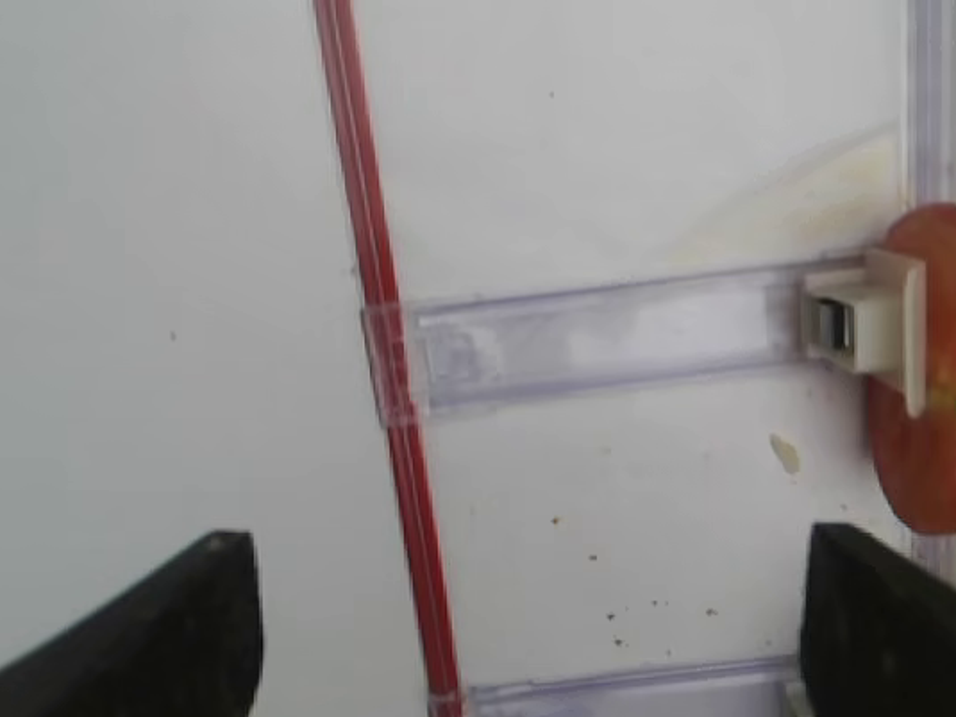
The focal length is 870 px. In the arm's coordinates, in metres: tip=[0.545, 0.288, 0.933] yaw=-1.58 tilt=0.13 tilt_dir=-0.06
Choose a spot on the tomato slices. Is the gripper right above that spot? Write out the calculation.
Tomato slices: at (935, 378)
Where the gripper would land: (523, 351)
Error right in the image ≈ 0.106 m
Error up in the image ≈ 0.003 m
Image right, in the arm's axes = (cos(yaw), sin(yaw)) = (cos(-1.58), sin(-1.58)) = (-0.009, -1.000)
Image up, in the arm's axes = (-sin(yaw), cos(yaw)) = (1.000, -0.009)
Move = error right × image right + error up × image up = 0.106 × (-0.009, -1.000) + 0.003 × (1.000, -0.009) = (0.002, -0.106) m
New position = tip + move = (0.545, 0.288) + (0.002, -0.106) = (0.547, 0.182) m
Distance to move = √(0.002² + (-0.106)²) = 0.106 m
Lined up (within 0.02 m)? 0.106 ≥ 0.02, so no
